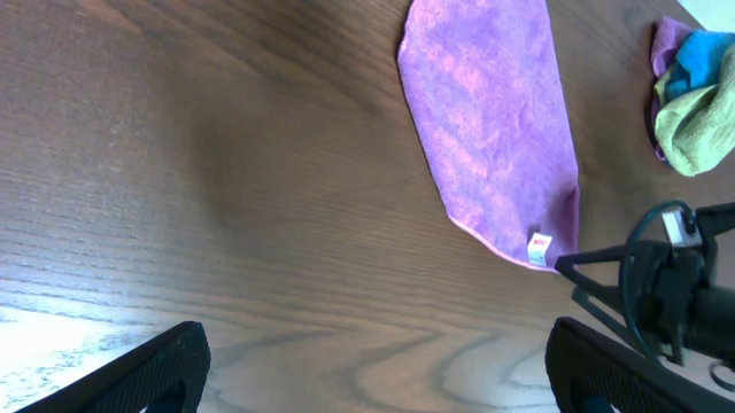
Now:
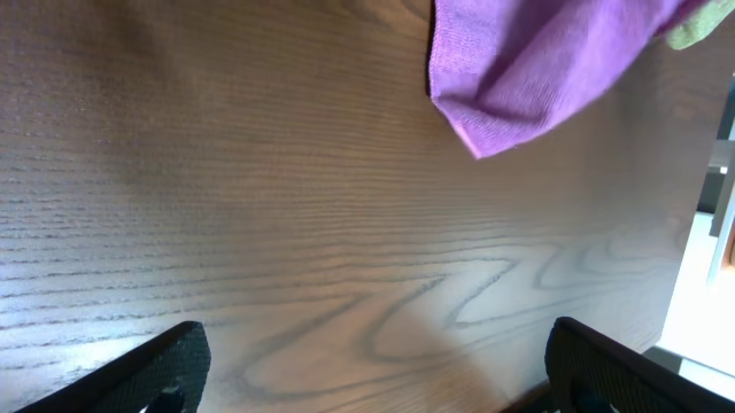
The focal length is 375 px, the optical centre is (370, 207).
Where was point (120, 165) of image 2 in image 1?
[314, 212]
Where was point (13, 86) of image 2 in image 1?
[280, 165]
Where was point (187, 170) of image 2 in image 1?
[345, 220]
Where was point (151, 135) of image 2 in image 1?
[331, 197]
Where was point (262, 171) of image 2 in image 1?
[384, 227]
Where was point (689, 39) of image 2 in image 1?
[695, 168]
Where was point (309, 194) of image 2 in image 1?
[410, 248]
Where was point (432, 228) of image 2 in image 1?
[490, 290]
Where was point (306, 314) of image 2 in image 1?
[398, 338]
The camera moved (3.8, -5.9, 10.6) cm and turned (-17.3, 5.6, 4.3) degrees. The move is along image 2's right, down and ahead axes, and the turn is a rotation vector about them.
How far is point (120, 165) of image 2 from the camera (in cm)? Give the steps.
Same point in image 1: (314, 212)
Lens distortion: small
Without the rotation = (314, 212) rotated by (17.3, -5.6, -4.3) degrees = (269, 101)
Parallax in x = 269 - 120 = 149 px
Pixels from centre = 269 - 370 = -101 px
Depth = (focal length · move right - pixels from centre · move ahead) / parallax = (375 · 3.8 - (-101) · 10.6) / 149 = (1425 - (-1070.6)) / 149 = 2495.6 / 149 = 16.7 cm
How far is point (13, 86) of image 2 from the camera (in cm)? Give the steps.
Same point in image 1: (280, 165)
Lens distortion: small
Without the rotation = (280, 165) rotated by (17.3, -5.6, -4.3) degrees = (223, 49)
Parallax in x = 223 - 13 = 210 px
Pixels from centre = 223 - 370 = -147 px
Depth = (focal length · move right - pixels from centre · move ahead) / parallax = (375 · 3.8 - (-147) · 10.6) / 210 = (1425 - (-1558.2)) / 210 = 2983.2 / 210 = 14.2 cm
